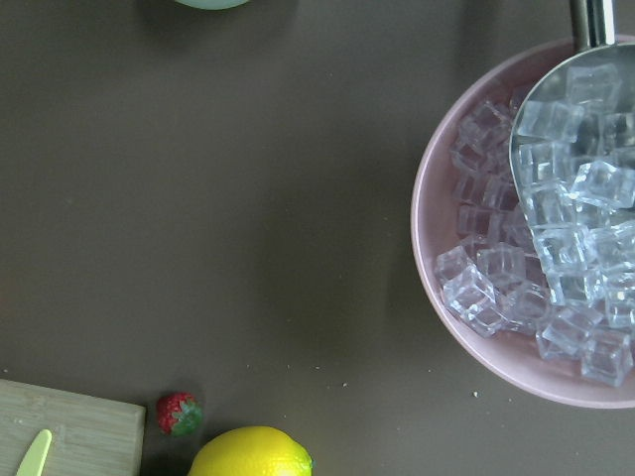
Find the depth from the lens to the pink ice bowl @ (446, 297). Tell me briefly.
Close to 28.4 cm.

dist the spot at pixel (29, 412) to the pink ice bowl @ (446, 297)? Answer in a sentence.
My estimate is 35.3 cm.

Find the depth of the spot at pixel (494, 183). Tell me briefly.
Estimated at 31.2 cm.

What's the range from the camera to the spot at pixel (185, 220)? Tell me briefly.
Roughly 37.5 cm.

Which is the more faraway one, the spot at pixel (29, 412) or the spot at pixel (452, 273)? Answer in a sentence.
The spot at pixel (29, 412) lies farther out.

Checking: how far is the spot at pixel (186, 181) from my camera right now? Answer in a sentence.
It's roughly 37.5 cm from the lens.

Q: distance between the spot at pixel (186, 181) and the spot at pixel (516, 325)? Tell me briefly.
Looks like 27.2 cm.

